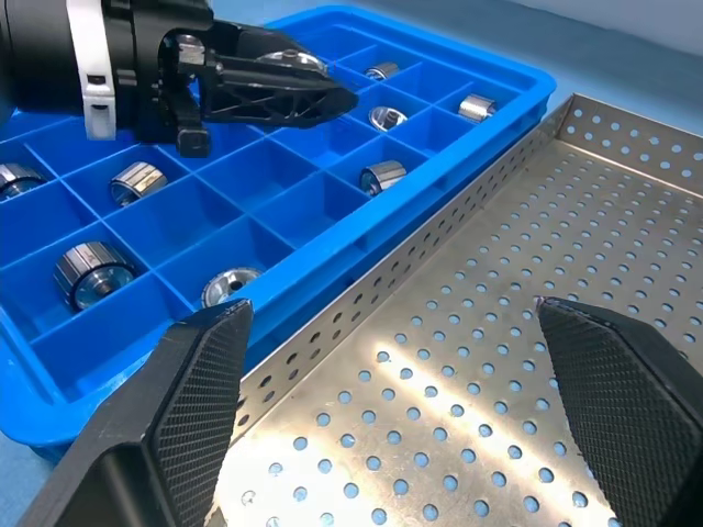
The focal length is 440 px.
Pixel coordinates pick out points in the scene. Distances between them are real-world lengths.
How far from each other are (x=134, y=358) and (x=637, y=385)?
0.217 metres

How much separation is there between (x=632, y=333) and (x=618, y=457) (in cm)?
2.1

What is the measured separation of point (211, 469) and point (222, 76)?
14.6 cm

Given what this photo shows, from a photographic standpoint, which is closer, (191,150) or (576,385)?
(576,385)

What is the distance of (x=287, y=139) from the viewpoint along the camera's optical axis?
312mm

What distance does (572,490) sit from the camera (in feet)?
0.619

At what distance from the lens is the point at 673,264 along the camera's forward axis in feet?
0.931

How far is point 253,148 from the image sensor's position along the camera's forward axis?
0.290 metres

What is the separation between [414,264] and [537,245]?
9.4 centimetres

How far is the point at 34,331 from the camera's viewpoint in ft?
0.733

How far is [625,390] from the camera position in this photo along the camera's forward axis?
0.233 ft

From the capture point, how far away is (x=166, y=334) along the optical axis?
78mm

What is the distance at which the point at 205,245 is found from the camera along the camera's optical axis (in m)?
0.228

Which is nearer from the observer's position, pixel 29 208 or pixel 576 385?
pixel 576 385

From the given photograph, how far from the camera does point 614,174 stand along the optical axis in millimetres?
346

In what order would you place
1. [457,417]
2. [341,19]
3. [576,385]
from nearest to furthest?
[576,385]
[457,417]
[341,19]

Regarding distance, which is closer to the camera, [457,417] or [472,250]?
[457,417]

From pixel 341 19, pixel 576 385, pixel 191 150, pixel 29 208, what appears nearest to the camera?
pixel 576 385

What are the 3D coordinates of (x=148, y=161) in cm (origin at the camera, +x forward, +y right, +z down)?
(28.9, -13.2, -7.1)

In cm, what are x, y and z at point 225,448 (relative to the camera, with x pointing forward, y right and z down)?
(8.3, -2.3, 3.5)

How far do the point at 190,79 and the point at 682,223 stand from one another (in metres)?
0.342

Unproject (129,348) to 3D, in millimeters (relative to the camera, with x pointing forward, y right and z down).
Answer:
(221, -111, 42)

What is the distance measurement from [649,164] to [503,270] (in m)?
0.179
